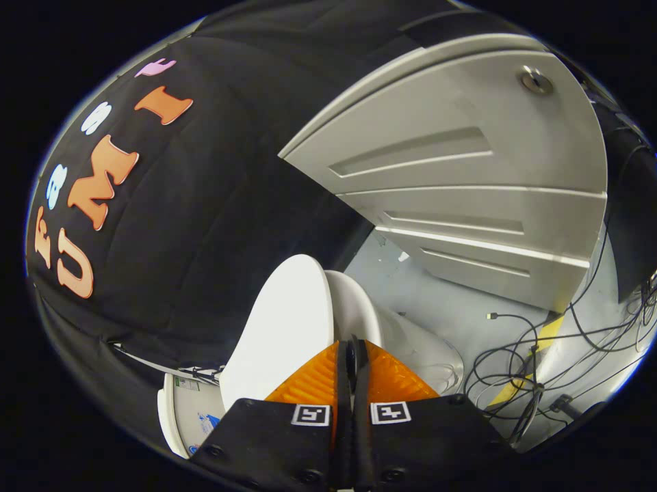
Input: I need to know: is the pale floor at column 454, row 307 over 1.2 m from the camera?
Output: no
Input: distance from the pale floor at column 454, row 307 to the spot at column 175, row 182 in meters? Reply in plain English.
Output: Somewhere around 1.364 m.
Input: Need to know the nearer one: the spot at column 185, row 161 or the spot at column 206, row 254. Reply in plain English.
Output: Going with the spot at column 185, row 161.
